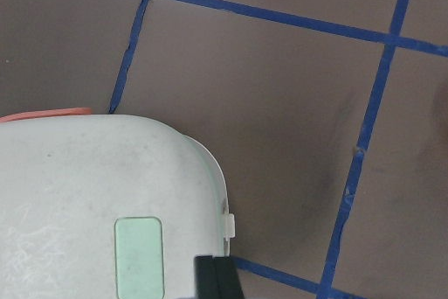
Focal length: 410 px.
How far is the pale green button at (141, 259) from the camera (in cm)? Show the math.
Physical size ~ 2.5 cm
Endpoints: (116, 261), (162, 259)
Size in pixels = sqrt((162 - 116)**2 + (261 - 259)**2) = 46 px
Distance = focal length * physical size / size in pixels = 410 * 2.5 / 46 = 22.3 cm
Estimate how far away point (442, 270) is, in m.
0.354
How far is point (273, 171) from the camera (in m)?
0.387
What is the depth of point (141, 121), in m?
0.234
